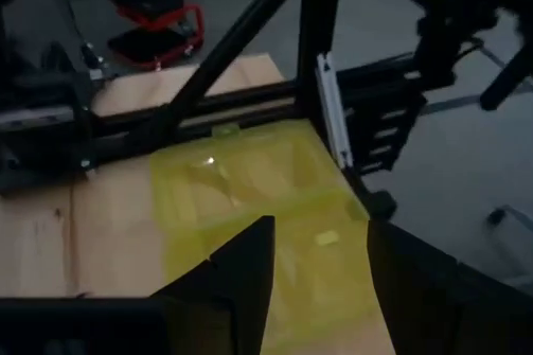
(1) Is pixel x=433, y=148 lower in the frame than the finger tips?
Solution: nope
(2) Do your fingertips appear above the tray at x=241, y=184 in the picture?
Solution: nope
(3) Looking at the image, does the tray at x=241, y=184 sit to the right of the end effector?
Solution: nope
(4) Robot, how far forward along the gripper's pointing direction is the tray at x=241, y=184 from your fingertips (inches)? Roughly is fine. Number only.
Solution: 12
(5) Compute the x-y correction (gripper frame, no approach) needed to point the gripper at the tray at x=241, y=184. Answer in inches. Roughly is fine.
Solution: 3 to the left / 4 down
